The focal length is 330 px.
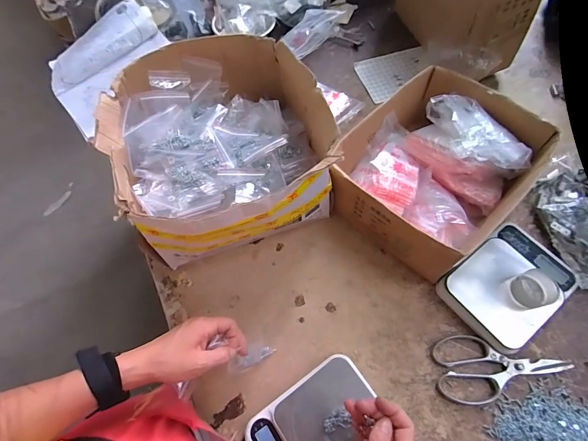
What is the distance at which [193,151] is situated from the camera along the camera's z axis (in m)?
0.54

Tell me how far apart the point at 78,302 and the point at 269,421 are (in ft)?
5.84

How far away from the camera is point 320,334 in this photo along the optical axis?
0.56 m

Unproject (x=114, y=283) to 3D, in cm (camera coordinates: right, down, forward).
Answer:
(-100.7, 35.4, 186.9)

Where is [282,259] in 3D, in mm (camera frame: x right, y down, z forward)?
(-22, 73, 618)

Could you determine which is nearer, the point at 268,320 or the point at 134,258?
the point at 268,320

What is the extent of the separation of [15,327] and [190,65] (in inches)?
76.01

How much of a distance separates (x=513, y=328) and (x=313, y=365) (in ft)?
1.04

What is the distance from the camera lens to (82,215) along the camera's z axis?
1976 millimetres

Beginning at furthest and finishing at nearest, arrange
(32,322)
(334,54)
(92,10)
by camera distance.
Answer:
(32,322)
(92,10)
(334,54)

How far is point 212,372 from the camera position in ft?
1.75

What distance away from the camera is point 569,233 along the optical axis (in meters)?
0.59

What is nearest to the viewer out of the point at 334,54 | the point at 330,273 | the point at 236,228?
the point at 236,228

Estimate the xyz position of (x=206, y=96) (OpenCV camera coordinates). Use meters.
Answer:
(-0.167, -0.237, 0.638)

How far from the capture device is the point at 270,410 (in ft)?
1.63

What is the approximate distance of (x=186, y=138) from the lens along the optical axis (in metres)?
0.55

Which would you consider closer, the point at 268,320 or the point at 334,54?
the point at 268,320

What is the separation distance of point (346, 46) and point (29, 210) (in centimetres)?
210.6

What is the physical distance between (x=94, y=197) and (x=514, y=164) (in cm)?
214.2

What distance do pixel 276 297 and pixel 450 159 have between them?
39.3 centimetres

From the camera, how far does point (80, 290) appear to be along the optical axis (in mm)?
1849

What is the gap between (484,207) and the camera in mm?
609
